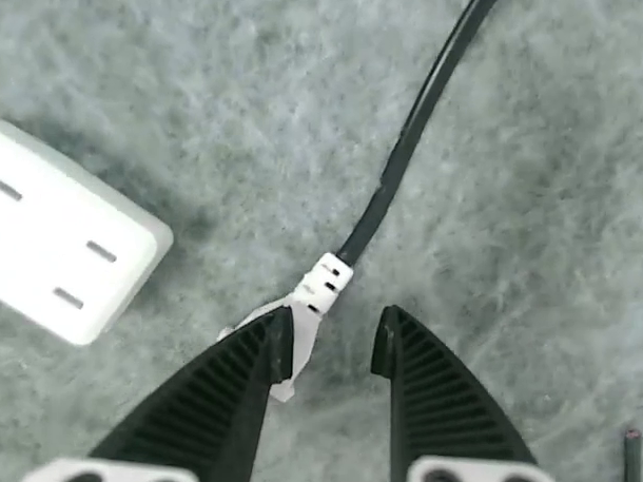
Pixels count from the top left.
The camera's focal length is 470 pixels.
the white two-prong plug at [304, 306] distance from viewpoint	12.9 cm
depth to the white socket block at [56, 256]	9.9 cm
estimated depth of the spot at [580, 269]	14.3 cm
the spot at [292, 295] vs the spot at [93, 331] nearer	the spot at [93, 331]
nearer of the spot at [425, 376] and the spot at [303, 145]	the spot at [425, 376]
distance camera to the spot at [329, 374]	13.8 cm
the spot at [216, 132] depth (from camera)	12.0 cm
